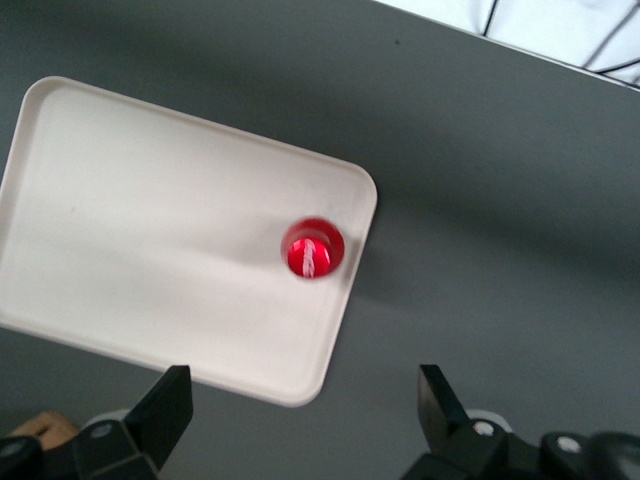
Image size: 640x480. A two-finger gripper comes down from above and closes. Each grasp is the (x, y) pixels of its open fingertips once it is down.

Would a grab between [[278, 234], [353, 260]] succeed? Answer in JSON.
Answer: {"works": true}

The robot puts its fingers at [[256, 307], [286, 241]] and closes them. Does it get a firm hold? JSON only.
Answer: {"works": false, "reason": "finger_hits_object"}

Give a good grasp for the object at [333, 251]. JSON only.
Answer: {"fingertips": [[272, 247], [354, 248]]}

